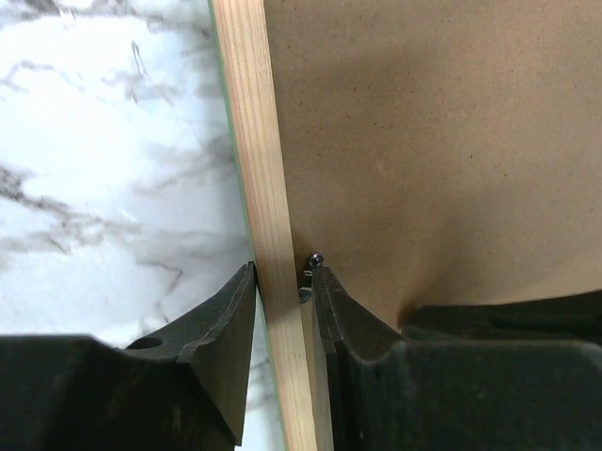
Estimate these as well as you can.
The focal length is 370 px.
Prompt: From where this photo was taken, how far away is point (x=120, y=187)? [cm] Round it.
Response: 13 centimeters.

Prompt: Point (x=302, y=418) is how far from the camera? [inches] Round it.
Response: 7 inches.

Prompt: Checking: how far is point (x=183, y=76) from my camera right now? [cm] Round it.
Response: 12 centimeters.

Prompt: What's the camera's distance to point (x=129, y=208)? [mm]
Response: 136 millimeters.

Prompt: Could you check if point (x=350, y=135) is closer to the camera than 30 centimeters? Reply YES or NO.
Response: YES.

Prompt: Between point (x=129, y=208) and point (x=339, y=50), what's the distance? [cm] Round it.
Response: 9 centimeters.

